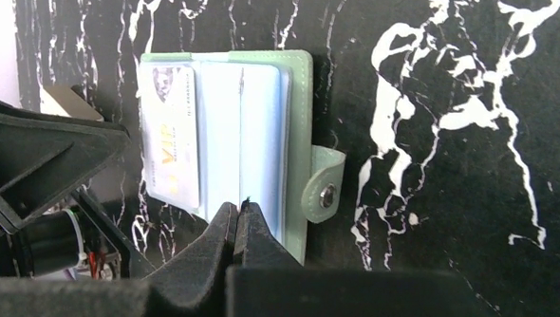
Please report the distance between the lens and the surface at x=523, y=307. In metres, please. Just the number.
0.139
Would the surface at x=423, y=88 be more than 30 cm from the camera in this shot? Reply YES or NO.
NO
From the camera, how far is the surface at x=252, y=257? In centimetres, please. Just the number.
8.9
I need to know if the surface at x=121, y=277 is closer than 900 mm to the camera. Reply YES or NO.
YES
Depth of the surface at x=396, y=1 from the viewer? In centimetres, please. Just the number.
15.5
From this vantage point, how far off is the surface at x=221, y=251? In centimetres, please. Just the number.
9.4
